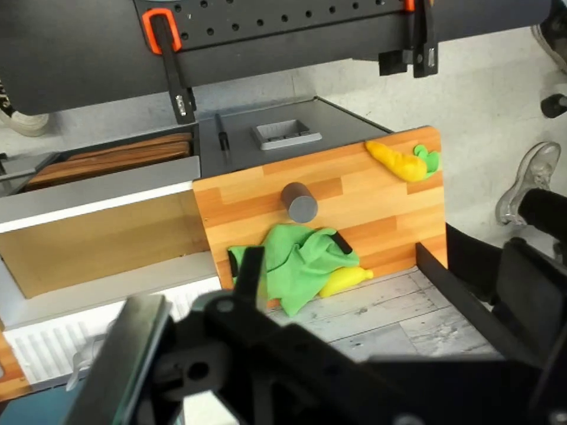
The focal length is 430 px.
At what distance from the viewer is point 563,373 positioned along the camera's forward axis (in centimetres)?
7.8

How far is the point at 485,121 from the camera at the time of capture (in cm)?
124.3

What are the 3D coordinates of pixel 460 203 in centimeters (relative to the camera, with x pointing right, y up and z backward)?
(55.3, 2.9, -132.0)

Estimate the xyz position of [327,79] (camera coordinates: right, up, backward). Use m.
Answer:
(0.118, 0.355, -1.149)

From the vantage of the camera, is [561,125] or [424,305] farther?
[561,125]

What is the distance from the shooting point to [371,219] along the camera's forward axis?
2.341 feet

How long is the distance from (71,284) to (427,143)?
25.65 inches

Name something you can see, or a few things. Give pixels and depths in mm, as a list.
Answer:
- yellow banana [342, 281]: 714 mm
- white sink [52, 351]: 724 mm
- green towel [297, 266]: 687 mm
- wooden worktop [371, 207]: 707 mm
- flat brown sheet [104, 241]: 761 mm
- yellow carrot [401, 162]: 640 mm

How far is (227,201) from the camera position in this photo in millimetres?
671

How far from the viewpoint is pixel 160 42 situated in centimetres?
42.6

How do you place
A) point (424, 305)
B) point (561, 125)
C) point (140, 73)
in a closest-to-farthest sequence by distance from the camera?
point (140, 73) < point (424, 305) < point (561, 125)

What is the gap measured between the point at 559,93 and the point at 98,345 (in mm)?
1364

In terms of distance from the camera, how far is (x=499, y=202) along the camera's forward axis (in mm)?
1335

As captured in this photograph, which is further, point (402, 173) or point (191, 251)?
point (191, 251)

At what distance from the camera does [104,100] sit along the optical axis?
1.490ft

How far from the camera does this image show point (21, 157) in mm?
1107

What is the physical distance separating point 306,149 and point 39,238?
0.453 metres

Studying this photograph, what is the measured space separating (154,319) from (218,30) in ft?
1.278
